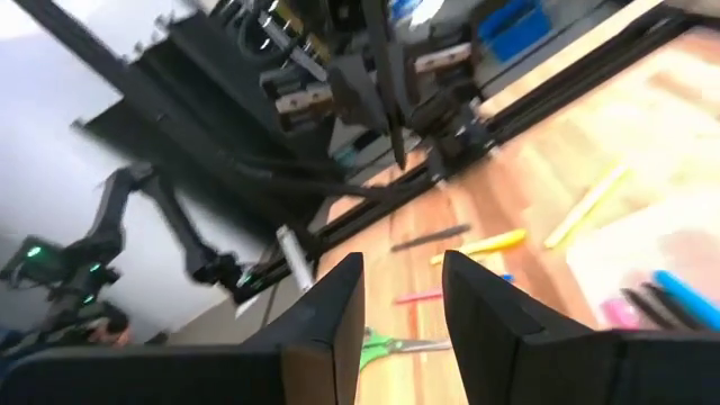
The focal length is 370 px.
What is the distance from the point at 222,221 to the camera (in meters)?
3.014

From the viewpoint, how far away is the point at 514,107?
0.634 m

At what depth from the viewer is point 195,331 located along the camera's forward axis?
3.055m

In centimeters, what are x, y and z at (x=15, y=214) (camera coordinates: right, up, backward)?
(-258.9, -9.3, -264.3)

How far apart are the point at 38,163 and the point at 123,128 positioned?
0.617 m

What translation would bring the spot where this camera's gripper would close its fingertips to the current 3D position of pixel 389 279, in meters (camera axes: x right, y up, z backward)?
(0.024, -0.103, -0.458)

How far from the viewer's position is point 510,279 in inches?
16.65

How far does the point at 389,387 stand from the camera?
431mm

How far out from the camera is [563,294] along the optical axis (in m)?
0.370

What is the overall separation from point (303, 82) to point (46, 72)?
3064 millimetres

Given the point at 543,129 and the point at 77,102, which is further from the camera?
the point at 77,102

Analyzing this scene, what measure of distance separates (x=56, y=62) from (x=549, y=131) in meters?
3.106

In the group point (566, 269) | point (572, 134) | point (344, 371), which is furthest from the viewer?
point (572, 134)

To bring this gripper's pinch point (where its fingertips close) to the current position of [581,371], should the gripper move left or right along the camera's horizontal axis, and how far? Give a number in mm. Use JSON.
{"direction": "right", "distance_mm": 16}

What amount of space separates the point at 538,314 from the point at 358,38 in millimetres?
278

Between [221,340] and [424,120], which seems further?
[221,340]

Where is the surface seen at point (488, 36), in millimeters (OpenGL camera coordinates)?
(967, 1316, -2880)

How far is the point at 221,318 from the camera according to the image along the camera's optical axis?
2.849 metres

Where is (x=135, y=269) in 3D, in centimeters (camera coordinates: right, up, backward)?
(-184.6, -53.9, -287.0)

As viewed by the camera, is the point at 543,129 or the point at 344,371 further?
the point at 543,129

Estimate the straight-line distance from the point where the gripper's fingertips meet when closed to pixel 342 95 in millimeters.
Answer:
210

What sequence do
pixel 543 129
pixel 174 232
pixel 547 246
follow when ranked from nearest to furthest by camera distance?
pixel 547 246, pixel 543 129, pixel 174 232

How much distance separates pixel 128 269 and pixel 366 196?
115.40 inches

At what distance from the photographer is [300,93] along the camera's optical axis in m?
0.304

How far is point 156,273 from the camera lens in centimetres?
291.9

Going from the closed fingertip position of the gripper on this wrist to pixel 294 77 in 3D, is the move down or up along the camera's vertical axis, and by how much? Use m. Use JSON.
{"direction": "up", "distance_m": 0.122}

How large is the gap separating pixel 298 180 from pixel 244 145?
225.5cm
